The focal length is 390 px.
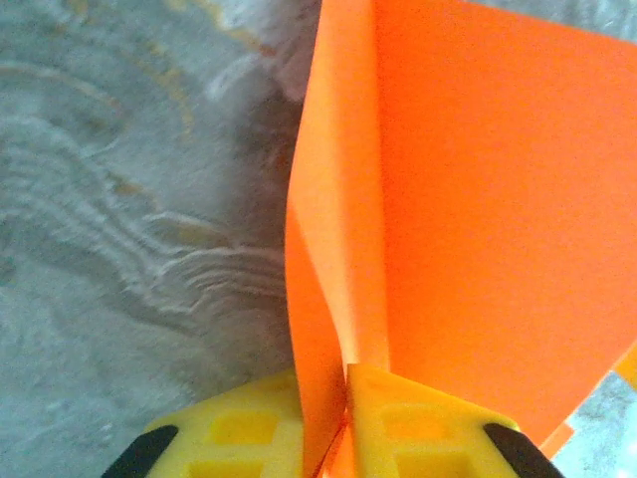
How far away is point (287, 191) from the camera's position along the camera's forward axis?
0.080 meters

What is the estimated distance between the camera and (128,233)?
0.218ft

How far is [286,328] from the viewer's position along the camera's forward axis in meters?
0.090

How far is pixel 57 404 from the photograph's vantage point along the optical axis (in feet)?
0.222

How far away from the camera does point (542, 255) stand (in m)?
0.101

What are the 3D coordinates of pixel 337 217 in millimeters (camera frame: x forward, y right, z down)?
(87, 3, -5)

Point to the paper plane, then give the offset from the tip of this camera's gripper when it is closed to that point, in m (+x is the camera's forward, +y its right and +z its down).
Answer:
(478,199), offset (0.005, 0.038, -0.045)

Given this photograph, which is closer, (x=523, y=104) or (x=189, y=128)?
(x=189, y=128)

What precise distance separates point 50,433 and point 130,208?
43 mm

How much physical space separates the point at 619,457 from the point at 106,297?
15.03 inches

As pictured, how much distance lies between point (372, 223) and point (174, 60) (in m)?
0.056

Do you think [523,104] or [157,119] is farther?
[523,104]

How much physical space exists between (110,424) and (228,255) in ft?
0.128

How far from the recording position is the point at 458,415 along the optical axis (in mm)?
66

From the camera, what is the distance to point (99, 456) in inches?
2.93

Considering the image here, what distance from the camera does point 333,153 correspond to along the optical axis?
0.083m

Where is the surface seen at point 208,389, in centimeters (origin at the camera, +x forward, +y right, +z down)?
(8.4, -2.5, 3.2)
